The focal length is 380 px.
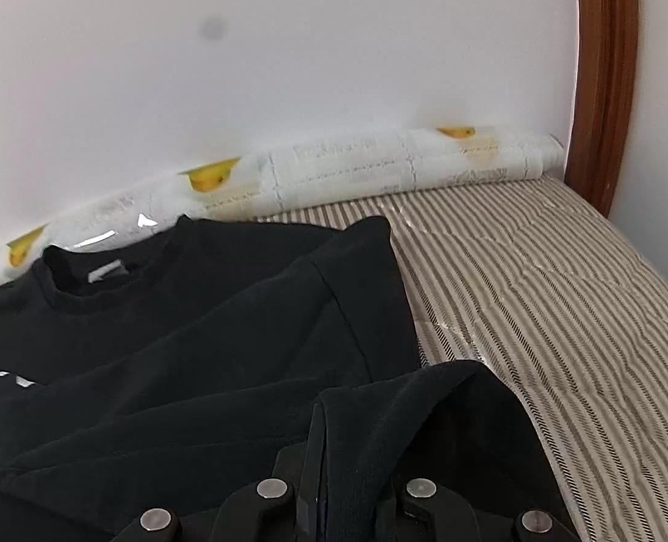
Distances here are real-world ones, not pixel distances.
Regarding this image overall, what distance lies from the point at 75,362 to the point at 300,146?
0.279m

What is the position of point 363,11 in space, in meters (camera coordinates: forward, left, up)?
(0.308, -0.027, 0.257)

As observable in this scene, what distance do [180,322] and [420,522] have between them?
0.679 feet

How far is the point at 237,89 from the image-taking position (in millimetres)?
333

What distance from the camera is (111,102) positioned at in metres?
0.308

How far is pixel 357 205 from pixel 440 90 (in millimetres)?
164

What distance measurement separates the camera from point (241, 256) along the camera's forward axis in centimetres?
28.0

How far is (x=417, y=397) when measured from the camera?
0.360ft

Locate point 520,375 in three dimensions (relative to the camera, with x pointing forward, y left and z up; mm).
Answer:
(184, -103, -55)

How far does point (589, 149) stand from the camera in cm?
38.1

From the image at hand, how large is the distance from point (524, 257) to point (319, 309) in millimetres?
166

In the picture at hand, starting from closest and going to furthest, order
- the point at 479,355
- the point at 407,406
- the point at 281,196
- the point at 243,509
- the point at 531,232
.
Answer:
the point at 243,509 → the point at 407,406 → the point at 479,355 → the point at 531,232 → the point at 281,196

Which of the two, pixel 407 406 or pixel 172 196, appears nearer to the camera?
pixel 407 406

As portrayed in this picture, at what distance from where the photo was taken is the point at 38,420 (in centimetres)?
17.2

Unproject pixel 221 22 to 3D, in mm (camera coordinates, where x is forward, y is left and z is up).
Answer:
(292, 106, 240)

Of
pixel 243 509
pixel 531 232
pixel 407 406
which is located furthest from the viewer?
pixel 531 232

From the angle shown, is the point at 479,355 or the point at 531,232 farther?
the point at 531,232

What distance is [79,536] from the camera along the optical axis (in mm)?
121

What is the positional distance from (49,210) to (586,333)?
1.720 ft

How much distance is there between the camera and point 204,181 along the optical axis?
34.5 centimetres

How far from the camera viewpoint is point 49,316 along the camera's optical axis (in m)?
0.261

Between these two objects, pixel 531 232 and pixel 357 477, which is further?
pixel 531 232

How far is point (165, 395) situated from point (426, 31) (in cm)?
39.2
